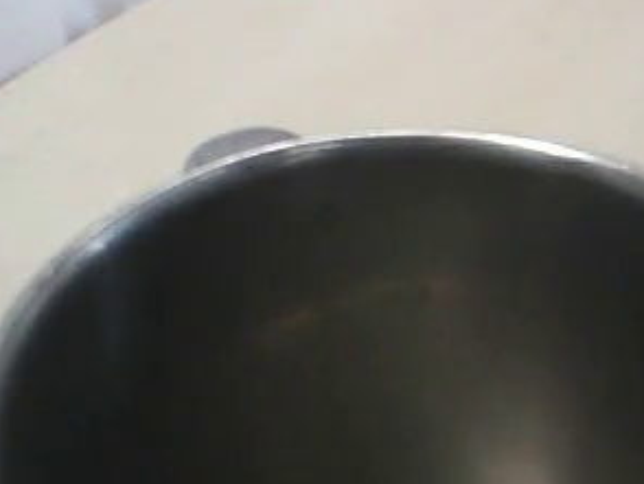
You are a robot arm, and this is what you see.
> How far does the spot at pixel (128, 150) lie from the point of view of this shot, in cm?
35.5 cm.
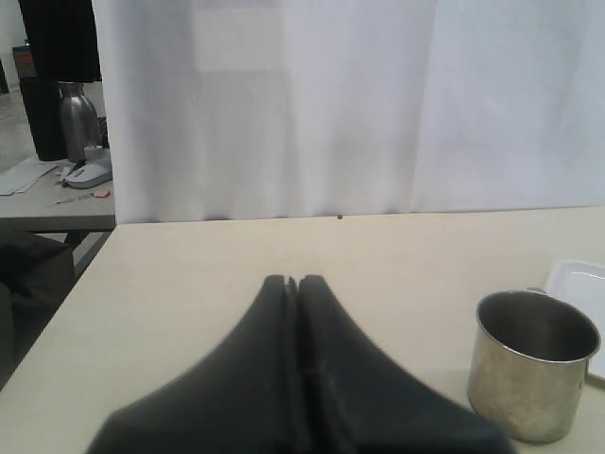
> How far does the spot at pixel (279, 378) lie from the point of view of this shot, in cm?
6.9 cm.
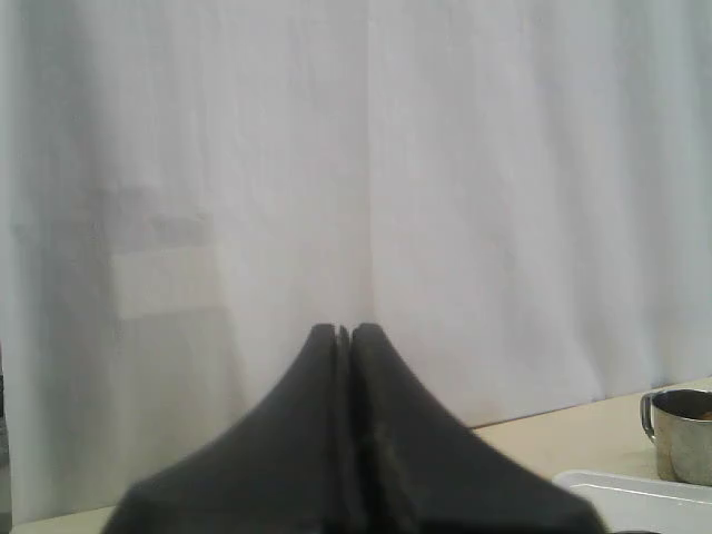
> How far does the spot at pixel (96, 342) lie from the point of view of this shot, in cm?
63.4 cm.
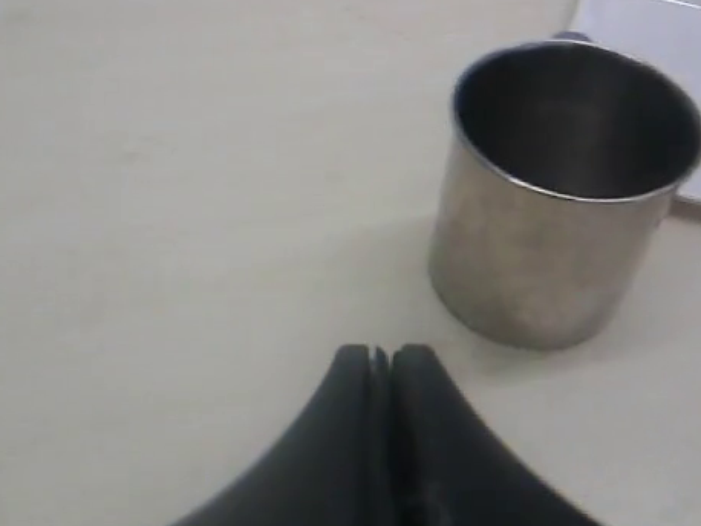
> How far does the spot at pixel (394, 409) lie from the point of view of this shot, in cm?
9.9 cm.
